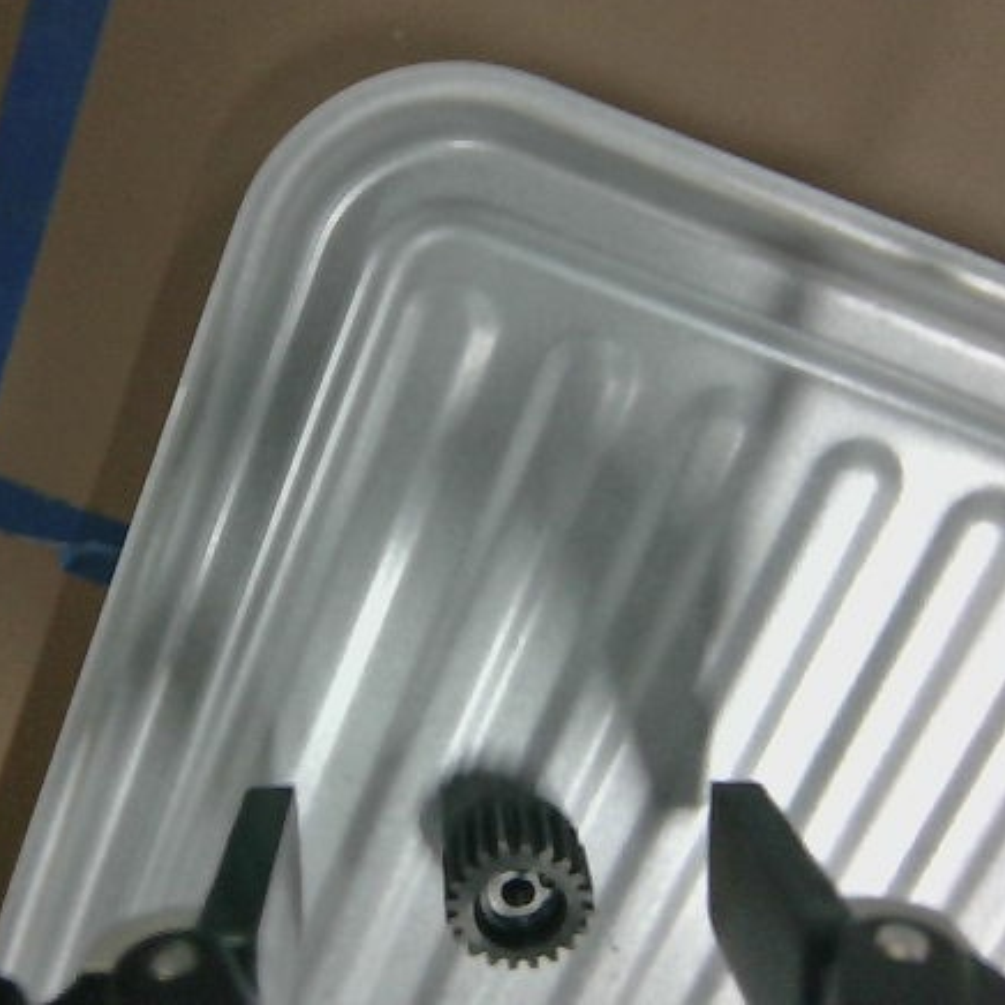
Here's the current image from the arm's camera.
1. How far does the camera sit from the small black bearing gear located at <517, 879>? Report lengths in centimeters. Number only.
15.5
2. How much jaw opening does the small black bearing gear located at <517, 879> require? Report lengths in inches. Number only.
0.8
